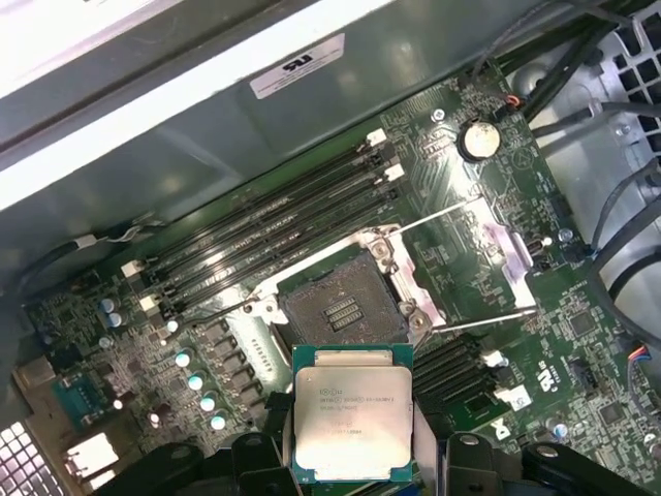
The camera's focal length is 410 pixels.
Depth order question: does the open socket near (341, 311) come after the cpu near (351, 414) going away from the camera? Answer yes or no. Yes
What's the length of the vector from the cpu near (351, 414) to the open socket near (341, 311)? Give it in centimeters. Approximately 9.3 centimeters
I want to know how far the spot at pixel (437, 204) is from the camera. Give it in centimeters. Approximately 23.2 centimeters
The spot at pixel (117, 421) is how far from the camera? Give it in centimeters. Approximately 22.3 centimeters
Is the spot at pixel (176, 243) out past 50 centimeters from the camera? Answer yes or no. No
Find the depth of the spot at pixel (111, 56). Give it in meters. Approximately 0.079 meters
